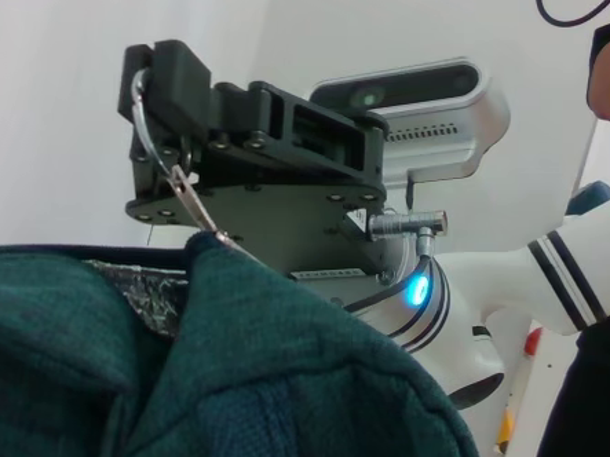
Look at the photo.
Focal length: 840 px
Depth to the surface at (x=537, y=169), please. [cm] 135.5 cm
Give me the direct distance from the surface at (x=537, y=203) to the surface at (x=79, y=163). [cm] 78.4 cm
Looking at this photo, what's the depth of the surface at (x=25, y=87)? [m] 0.716 m
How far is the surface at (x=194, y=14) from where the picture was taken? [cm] 103.0 cm
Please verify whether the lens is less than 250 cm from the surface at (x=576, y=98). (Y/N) Y
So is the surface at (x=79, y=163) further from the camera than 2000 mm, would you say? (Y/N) N
